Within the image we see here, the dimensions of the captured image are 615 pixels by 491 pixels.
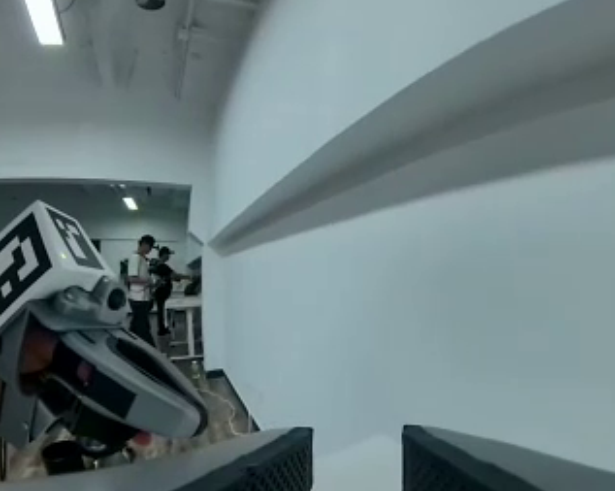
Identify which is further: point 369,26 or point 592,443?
point 369,26

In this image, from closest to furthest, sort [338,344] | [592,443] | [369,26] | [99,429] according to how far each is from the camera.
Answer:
[99,429] < [592,443] < [369,26] < [338,344]

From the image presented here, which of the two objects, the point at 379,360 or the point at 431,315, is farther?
the point at 379,360

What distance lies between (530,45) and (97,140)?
12.294 ft

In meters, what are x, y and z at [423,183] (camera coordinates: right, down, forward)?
(0.263, -0.148, 0.642)

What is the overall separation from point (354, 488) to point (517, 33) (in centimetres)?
77.5

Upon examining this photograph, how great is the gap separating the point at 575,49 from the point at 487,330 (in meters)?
0.484

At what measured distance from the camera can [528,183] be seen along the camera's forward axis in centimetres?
41.1

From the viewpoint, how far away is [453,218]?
557 mm

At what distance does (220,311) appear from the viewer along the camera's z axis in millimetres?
3250

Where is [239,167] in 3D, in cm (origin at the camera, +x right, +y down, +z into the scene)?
(-40.9, -46.5, 177.3)

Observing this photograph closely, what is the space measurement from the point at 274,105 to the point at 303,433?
1325mm

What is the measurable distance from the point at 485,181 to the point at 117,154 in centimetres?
357.0

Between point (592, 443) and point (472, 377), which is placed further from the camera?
point (472, 377)

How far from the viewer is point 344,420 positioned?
868 mm

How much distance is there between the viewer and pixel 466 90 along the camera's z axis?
45.6 cm

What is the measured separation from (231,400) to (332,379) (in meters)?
1.966

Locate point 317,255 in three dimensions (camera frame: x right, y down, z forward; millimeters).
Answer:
(36, 36, 1123)

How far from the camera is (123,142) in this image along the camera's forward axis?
302.1cm

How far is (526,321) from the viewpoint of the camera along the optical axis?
0.388m

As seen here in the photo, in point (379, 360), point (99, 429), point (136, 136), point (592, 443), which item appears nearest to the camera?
point (99, 429)

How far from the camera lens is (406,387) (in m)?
0.627

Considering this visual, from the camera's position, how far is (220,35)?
2.340 metres
